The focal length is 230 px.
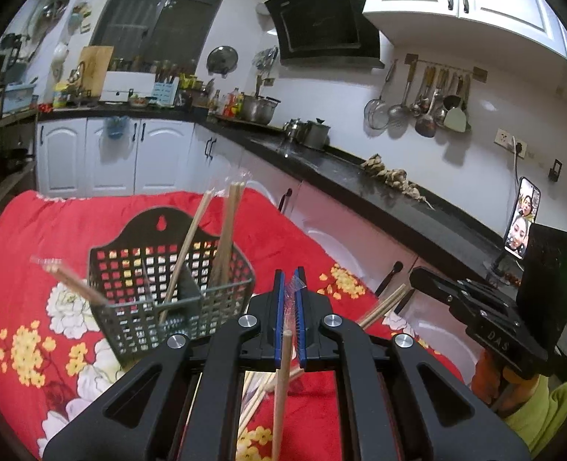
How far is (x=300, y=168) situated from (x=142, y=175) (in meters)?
1.37

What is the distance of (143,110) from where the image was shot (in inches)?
47.17

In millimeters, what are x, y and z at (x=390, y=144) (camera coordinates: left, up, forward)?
(-519, 415, 954)

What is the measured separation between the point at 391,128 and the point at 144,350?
118.9cm

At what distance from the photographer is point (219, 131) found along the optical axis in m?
1.09

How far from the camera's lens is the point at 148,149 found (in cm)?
133.5

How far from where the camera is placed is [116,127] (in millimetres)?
1064

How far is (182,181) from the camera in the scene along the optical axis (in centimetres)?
163.6

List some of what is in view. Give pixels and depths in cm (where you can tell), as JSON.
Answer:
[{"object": "wrapped chopstick", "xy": [282, 376]}, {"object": "red flowered cloth", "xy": [277, 241], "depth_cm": 52.1}, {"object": "dark utensil basket", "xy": [168, 306], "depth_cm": 18.9}]

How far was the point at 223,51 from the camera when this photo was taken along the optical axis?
1.59m

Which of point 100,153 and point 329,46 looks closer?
point 329,46

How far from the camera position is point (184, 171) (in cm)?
160.1

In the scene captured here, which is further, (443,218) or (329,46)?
(329,46)

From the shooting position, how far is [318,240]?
614 mm

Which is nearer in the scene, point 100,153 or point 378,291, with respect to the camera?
point 378,291

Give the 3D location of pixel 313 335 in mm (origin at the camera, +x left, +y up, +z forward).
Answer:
(-11, -38, 75)

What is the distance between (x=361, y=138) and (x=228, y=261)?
1.07 m

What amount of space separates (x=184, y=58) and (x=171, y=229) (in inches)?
86.74
